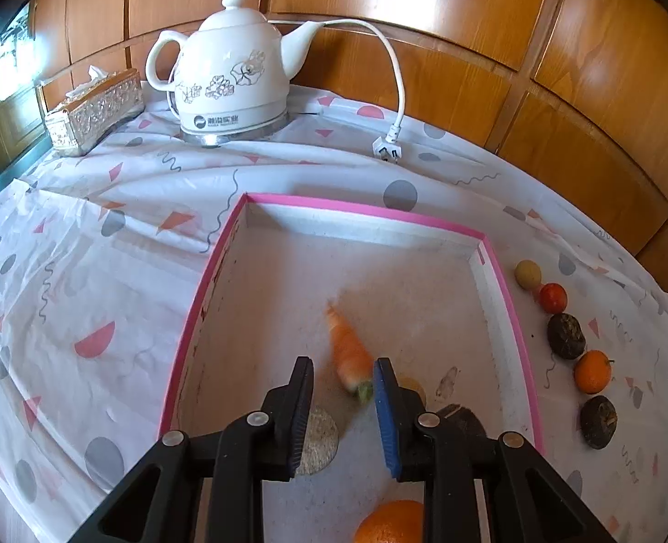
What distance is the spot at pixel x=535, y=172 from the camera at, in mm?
About 326 mm
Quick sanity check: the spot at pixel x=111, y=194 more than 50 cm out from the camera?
Nope
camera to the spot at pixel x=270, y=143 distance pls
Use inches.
About 10.6 in
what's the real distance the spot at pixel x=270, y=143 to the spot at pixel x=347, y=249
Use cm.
About 15.7 cm
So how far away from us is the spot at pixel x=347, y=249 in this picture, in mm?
About 201 mm
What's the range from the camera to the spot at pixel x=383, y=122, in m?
About 0.341 m
